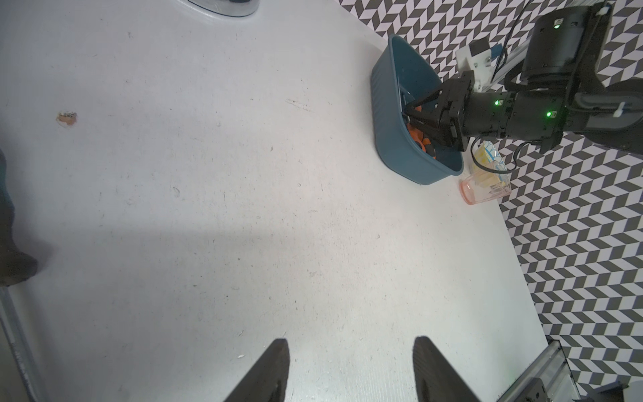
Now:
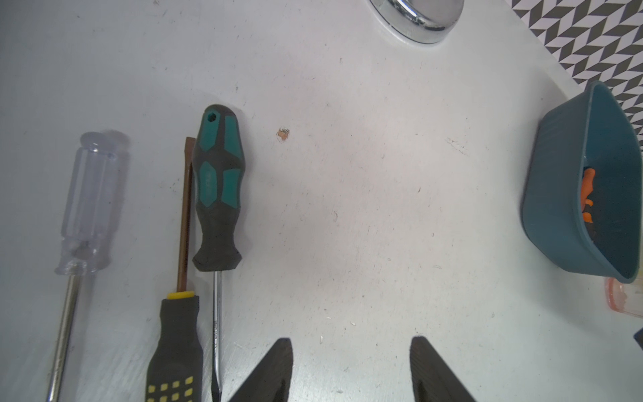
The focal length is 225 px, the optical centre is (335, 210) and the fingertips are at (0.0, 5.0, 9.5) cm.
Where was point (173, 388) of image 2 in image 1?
out of view
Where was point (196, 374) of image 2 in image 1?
out of view
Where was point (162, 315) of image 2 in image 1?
out of view
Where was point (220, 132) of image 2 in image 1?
out of view
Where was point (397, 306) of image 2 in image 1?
[281, 256]
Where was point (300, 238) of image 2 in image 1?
[134, 223]
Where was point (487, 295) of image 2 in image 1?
[368, 222]
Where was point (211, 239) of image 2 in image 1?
out of view
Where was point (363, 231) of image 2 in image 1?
[218, 199]
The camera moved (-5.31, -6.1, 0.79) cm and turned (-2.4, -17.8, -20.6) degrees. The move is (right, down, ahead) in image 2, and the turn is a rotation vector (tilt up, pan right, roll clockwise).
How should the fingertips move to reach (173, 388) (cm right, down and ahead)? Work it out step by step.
Match in image 1: out of view, so can't triangulate
Estimated depth ≈ 12.3 cm
Right of the camera ≈ -9.0 cm
Down from the camera ≈ 9.1 cm
From the fingertips = (right, down, depth) − fingertips = (-9.0, 9.1, 12.3) − (0.0, 5.0, 9.5) = (-9.0, 4.1, 2.8) cm
Between the fingers? no
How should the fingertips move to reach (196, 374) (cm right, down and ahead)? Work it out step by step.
Match in image 1: out of view, so can't triangulate
Estimated depth ≈ 13.2 cm
Right of the camera ≈ -8.2 cm
Down from the camera ≈ 9.0 cm
From the fingertips = (right, down, depth) − fingertips = (-8.2, 9.0, 13.2) − (0.0, 5.0, 9.5) = (-8.2, 4.0, 3.7) cm
Between the fingers? no
